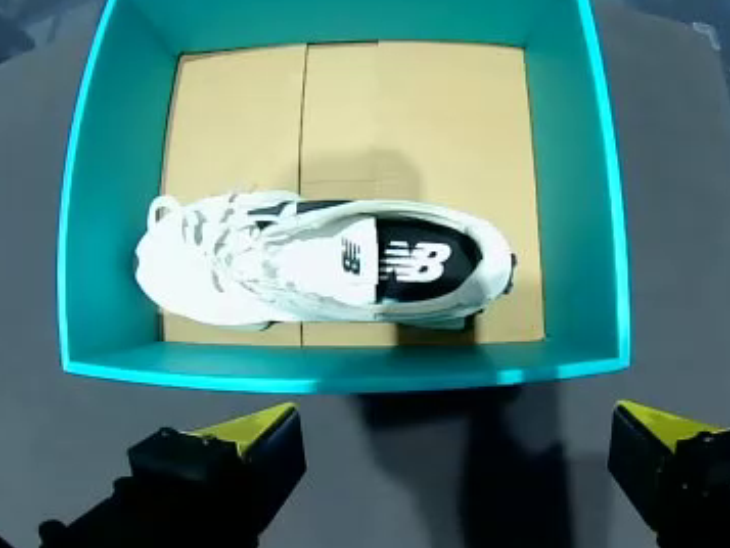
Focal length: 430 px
### Camera distance of the black side panel at [272, 213]? I need it in mm.
About 304 millimetres from the camera.

### Give me the depth of point [397, 103]. I need it in mm.
Roughly 372 millimetres.

### Would you say point [600, 11] or point [401, 389] is farther from the camera?
That would be point [600, 11].

### How far away does point [121, 258] sit from the point where this was shot? I need it in mm.
I'd say 325 millimetres.

### So how far is point [401, 389] from the black side panel at [272, 213]? I need it in mm.
My estimate is 154 millimetres.

